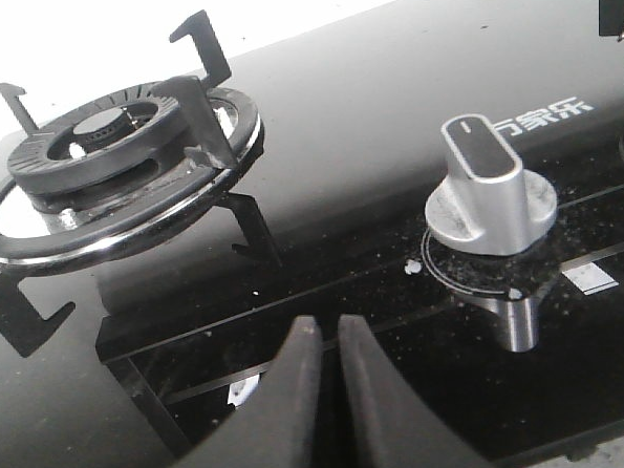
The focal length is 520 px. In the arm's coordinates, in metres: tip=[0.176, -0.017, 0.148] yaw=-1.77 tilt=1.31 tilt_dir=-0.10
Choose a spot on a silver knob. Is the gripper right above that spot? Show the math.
Silver knob: at (491, 207)
Going straight down, the gripper lands at: (372, 445)
Gap right in the picture: about 0.048 m
Gap up in the picture: about 0.052 m
Picture right, in the arm's axes = (cos(yaw), sin(yaw)) = (cos(-1.77), sin(-1.77)) = (-0.198, -0.980)
Picture up, in the arm's axes = (-sin(yaw), cos(yaw)) = (0.980, -0.198)
Move = gap right * picture right + gap up * picture up = 0.048 * (-0.198, -0.980) + 0.052 * (0.980, -0.198) = (0.041, -0.057) m
New position = tip + move = (0.176, -0.017) + (0.041, -0.057) = (0.217, -0.074) m
Distance to move = sqrt(0.041^2 + (-0.057)^2) = 0.070 m
Lined up (within 0.02 m)? 0.070 >= 0.02, so no
